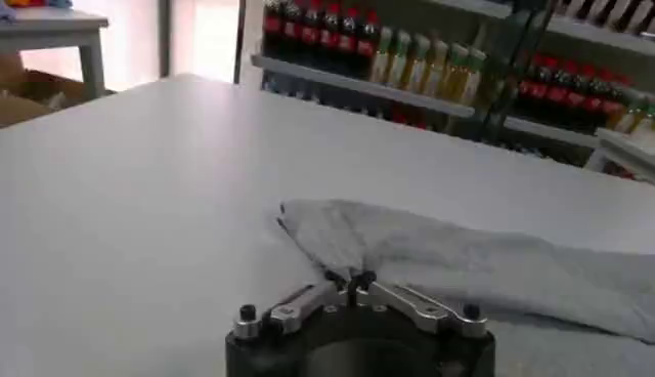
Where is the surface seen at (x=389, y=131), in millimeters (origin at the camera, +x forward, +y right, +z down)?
(563, 101, -102)

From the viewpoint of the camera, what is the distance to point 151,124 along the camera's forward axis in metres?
0.389

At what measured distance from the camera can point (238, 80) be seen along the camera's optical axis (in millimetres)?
1258

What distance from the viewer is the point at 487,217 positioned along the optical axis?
14.36 inches

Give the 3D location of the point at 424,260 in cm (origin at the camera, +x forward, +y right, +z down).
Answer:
(26.5, 7.5, 5.3)

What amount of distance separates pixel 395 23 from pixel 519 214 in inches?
53.73

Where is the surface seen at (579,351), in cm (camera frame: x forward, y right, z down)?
(22.1, 16.5, 10.5)

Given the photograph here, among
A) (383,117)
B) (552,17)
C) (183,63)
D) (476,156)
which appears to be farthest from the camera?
(183,63)

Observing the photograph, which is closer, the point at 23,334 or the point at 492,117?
the point at 23,334

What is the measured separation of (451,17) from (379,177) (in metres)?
1.400

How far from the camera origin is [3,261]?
7.39 inches

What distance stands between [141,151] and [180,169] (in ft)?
0.168

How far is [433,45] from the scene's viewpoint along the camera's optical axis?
126.4 cm

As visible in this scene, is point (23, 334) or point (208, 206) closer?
point (23, 334)

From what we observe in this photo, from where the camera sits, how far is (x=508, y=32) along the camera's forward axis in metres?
1.202

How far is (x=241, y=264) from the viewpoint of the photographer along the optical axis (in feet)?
0.738

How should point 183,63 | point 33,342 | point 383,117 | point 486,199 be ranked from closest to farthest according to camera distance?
point 33,342, point 486,199, point 383,117, point 183,63

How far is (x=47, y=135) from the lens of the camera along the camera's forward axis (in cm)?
31.5

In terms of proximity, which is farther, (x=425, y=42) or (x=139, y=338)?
(x=425, y=42)

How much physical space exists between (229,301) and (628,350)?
270 millimetres

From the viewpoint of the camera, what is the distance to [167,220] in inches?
9.78

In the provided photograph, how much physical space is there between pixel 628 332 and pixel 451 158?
0.313 metres

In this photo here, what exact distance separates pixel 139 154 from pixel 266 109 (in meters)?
0.240
